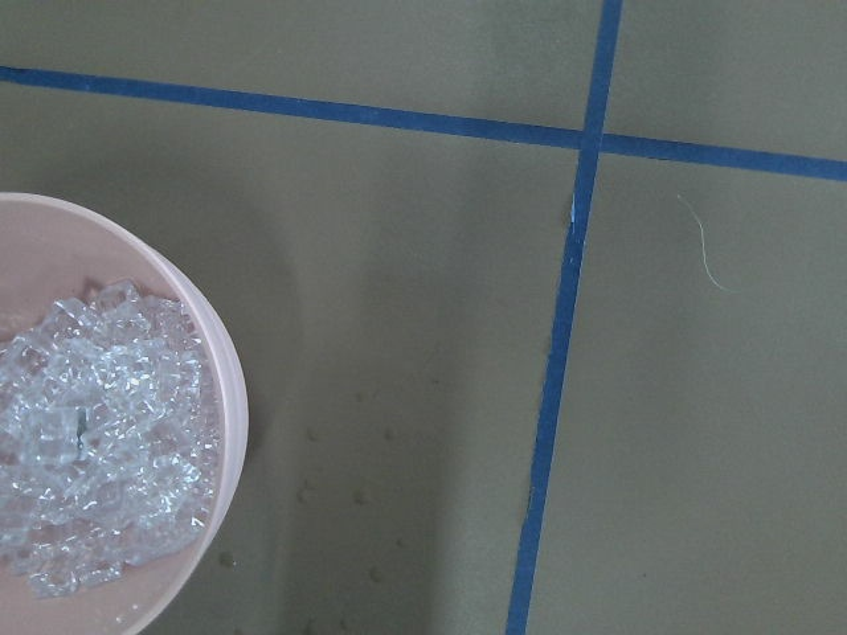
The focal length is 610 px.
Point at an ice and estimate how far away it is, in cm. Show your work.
Location: (110, 437)
Edge pixels: (109, 286), (109, 581)
Size in the image = 581 − 286 = 295 px
Actual size ≈ 14.9 cm
Distance from the camera = focal length × actual size / size in the image = 610 × 14.9 / 295 = 30.8 cm
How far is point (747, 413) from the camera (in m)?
0.314
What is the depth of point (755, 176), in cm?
31.6
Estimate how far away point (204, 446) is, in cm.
29.9
